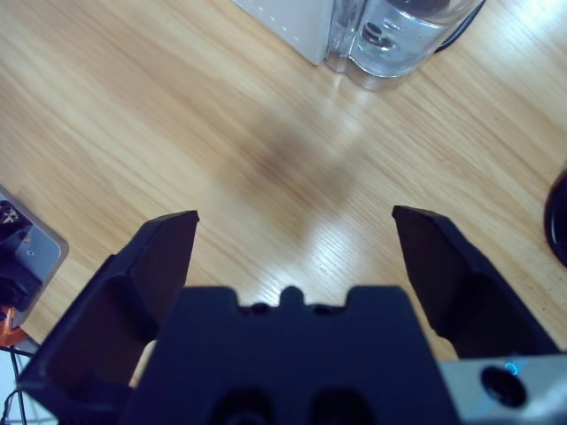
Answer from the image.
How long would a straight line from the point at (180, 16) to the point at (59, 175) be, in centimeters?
18.3 cm.

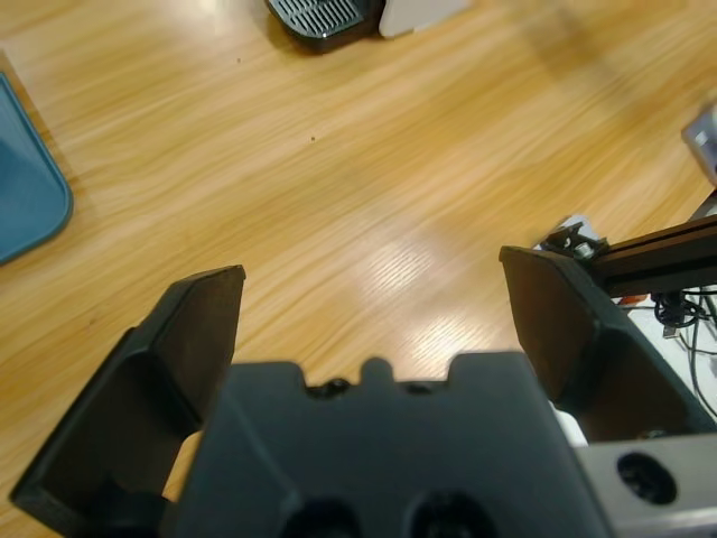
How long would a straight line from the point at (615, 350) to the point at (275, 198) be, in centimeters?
28.8 cm.

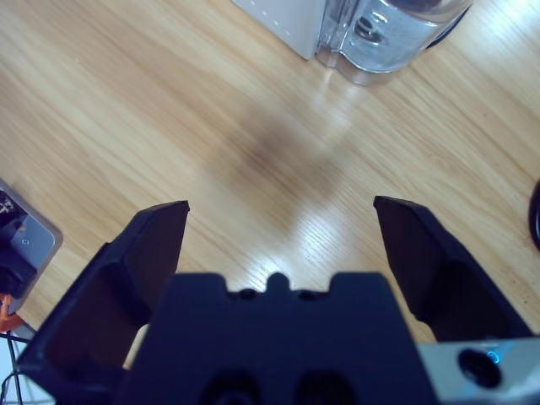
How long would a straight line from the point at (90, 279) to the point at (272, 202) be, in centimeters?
17.6 cm.

